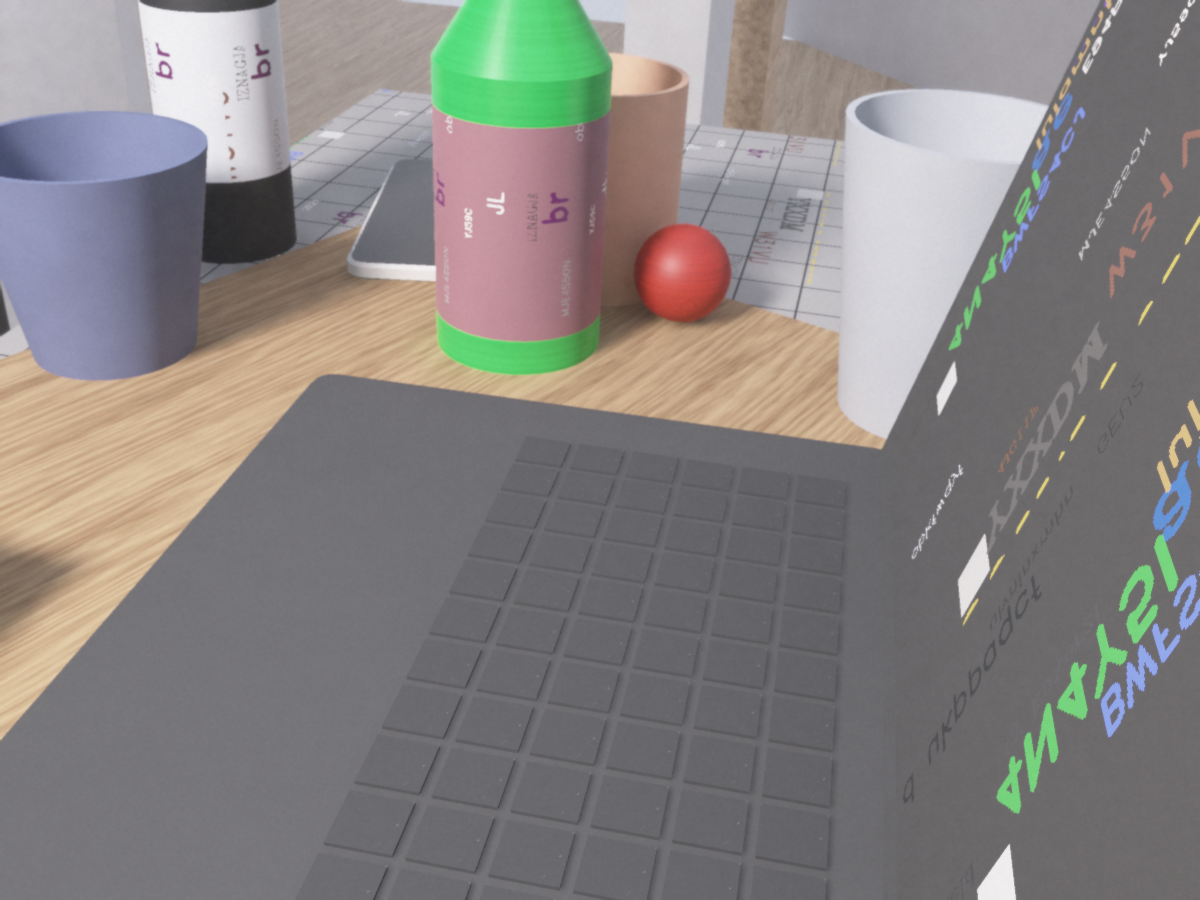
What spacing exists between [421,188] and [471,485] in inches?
11.94

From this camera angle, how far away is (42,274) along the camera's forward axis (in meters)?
0.452

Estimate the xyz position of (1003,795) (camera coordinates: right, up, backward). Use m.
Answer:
(0.073, -0.063, -0.226)

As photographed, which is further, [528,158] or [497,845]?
[528,158]

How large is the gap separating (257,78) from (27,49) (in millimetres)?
1237

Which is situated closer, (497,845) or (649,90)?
(497,845)

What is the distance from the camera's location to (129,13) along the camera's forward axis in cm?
156.9

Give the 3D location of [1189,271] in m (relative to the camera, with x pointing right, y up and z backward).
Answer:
(0.107, 0.032, -0.225)

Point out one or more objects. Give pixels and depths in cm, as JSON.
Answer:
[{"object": "ball", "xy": [682, 272], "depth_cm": 52.7}]

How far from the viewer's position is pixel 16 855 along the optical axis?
271 mm

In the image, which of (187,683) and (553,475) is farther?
(553,475)

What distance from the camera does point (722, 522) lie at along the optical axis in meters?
0.396

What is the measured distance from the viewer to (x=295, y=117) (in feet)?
11.511

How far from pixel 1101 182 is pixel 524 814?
0.202 metres

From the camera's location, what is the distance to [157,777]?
293 millimetres

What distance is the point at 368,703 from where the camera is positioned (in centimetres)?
31.8

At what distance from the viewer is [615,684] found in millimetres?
327

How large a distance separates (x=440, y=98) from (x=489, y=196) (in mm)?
40
